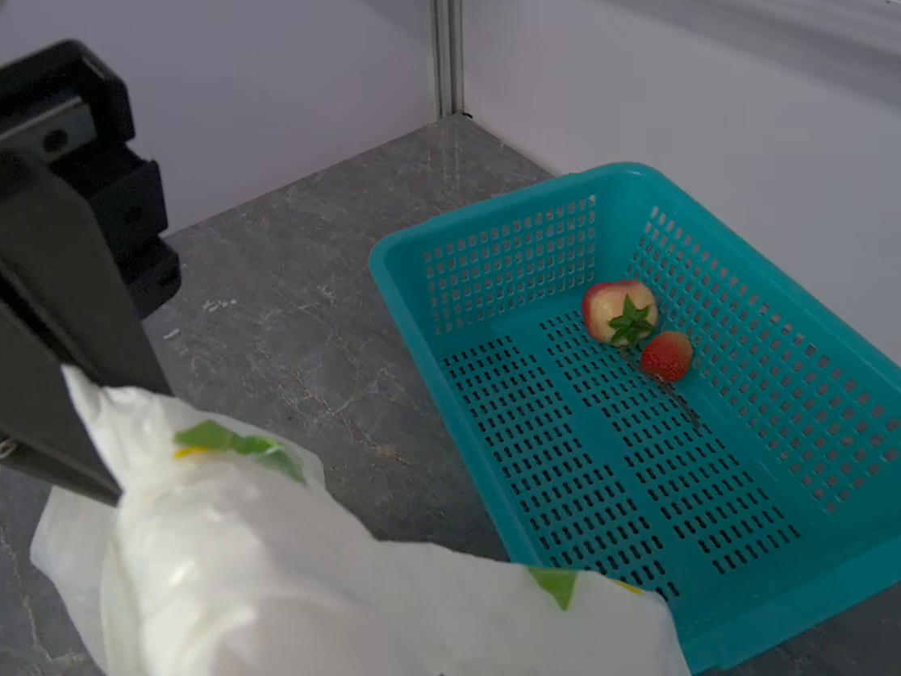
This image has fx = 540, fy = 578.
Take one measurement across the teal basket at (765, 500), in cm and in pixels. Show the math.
True size: about 36.3 cm
Opposite edges: (417, 226), (868, 596)
Size in the image = sqrt((868 - 417)^2 + (596 - 226)^2) = 583 px
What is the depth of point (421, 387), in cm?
49.0
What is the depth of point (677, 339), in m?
0.444
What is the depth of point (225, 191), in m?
0.683
